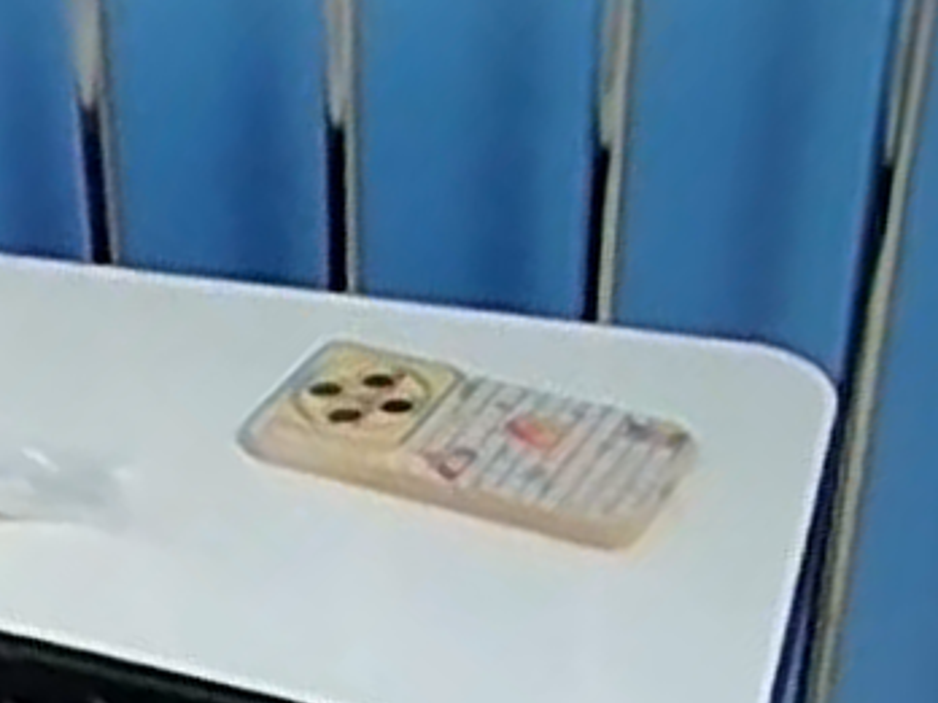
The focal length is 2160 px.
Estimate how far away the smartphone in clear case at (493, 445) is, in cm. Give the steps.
Edge pixels: (275, 389), (675, 494)
True size ≈ 15.4 cm
Size in pixels = √((675 − 275)² + (494 − 389)²) = 414 px
Distance = focal length × true size / size in pixels = 2160 × 15.4 / 414 = 80.3 cm
